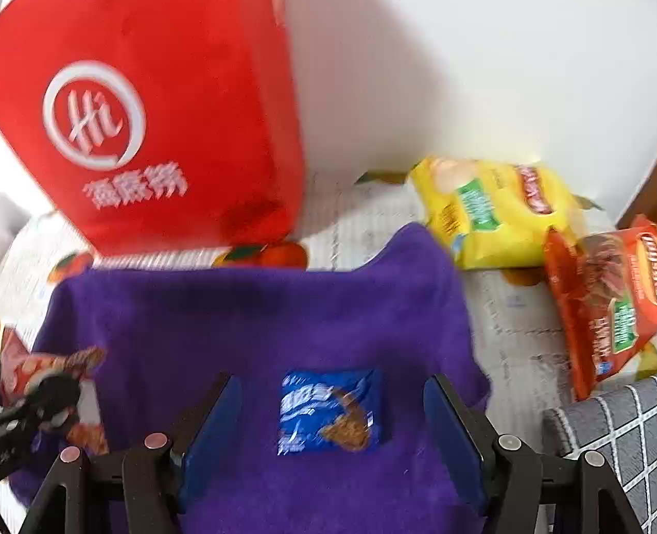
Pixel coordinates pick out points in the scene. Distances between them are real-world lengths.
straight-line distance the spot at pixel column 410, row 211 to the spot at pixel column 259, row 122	6.7 inches.
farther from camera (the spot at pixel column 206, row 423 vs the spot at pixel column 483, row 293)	The spot at pixel column 483, row 293.
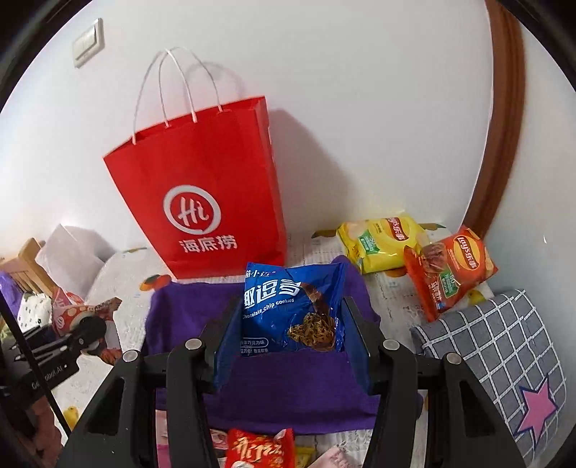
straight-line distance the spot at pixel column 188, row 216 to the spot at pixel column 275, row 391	10.1 inches.
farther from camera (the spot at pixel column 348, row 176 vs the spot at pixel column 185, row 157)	The spot at pixel column 348, row 176.
